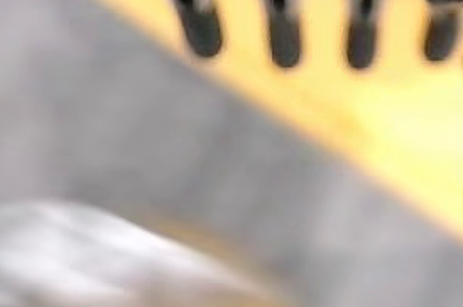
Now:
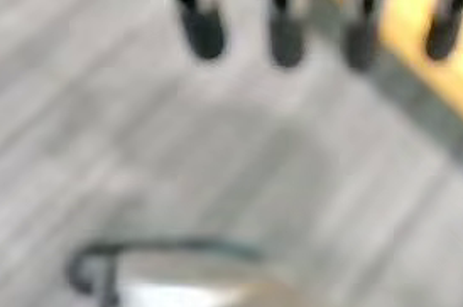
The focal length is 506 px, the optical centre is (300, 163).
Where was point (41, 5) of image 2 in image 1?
out of view
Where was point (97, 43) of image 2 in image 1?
out of view
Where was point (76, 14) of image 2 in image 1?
out of view
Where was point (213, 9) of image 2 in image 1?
on the gripper
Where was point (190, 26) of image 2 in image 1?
on the gripper
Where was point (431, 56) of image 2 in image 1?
on the gripper
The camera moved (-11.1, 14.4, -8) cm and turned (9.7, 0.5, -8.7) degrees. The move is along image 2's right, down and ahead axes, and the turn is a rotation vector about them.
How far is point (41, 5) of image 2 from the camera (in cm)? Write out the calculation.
Same point in image 1: out of view, so can't triangulate
Estimated depth ≈ 57.7 cm
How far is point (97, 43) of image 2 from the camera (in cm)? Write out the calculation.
Same point in image 1: out of view, so can't triangulate
Estimated depth ≈ 58.2 cm
